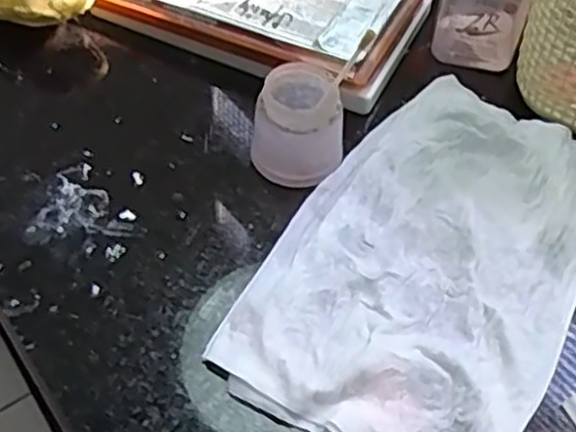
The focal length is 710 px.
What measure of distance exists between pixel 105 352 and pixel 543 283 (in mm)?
167

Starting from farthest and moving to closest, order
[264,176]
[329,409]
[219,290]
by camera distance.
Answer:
[264,176] → [219,290] → [329,409]

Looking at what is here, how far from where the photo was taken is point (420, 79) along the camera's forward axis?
1.133 feet

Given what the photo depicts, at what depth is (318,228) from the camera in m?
0.289

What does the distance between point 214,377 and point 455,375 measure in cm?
8.4

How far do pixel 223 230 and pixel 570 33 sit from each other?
0.164 metres

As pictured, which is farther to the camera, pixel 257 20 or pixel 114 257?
pixel 257 20

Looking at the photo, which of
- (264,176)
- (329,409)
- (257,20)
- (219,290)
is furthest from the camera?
(257,20)

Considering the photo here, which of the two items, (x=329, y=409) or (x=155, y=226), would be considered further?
(x=155, y=226)

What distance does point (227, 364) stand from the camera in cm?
24.9

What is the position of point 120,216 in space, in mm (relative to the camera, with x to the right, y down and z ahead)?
(-67, 0, 289)

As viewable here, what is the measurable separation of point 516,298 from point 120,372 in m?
0.149

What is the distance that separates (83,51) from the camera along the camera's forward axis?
0.362 meters

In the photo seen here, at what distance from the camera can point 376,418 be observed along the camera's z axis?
240mm

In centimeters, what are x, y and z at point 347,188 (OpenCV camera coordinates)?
(2.5, -1.2, 30.2)

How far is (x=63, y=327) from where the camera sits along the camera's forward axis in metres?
0.260

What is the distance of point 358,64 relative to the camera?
1.050 feet

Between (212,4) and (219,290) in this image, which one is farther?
(212,4)

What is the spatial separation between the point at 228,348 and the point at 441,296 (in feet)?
0.273

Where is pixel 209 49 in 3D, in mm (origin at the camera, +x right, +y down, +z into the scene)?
(-38, -80, 343)

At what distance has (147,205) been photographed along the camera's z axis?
0.967 feet

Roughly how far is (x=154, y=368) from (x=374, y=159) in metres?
0.130

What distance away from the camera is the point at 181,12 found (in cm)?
34.7
